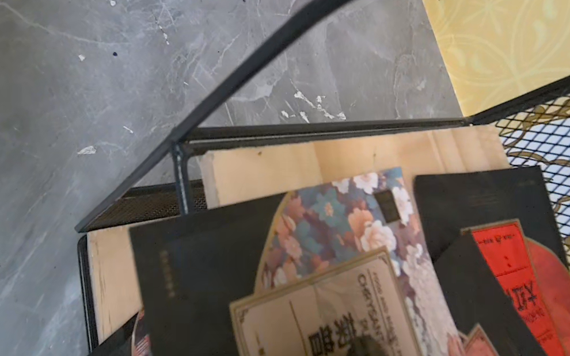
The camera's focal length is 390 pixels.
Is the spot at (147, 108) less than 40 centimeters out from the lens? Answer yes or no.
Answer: yes
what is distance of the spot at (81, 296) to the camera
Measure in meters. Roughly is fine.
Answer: 0.22 meters
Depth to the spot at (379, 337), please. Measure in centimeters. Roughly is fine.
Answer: 10 centimeters
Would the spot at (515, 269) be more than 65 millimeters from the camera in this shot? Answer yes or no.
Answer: yes
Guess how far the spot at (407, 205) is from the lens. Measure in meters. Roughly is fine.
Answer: 0.12 meters
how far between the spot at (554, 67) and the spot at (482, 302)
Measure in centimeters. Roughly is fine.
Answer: 43 centimeters
